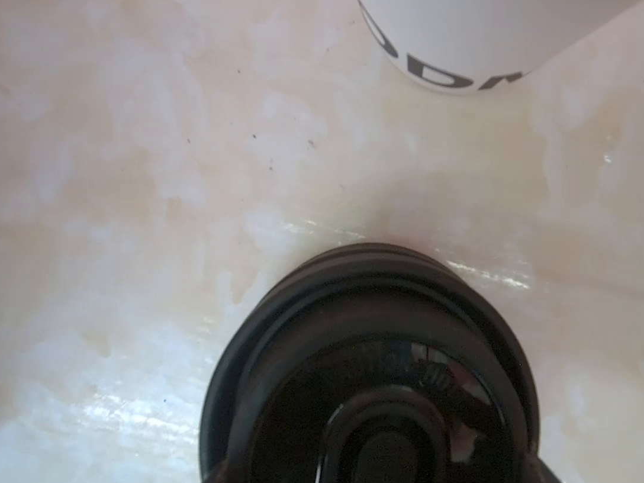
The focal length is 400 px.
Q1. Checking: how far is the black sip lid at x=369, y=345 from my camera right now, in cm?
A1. 8.6

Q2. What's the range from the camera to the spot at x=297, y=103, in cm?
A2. 13.3

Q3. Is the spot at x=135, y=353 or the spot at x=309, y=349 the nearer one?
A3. spot at x=309, y=349

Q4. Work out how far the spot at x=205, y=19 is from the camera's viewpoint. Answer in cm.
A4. 13.6

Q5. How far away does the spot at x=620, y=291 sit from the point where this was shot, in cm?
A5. 11.8

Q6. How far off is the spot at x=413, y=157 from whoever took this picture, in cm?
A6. 12.7

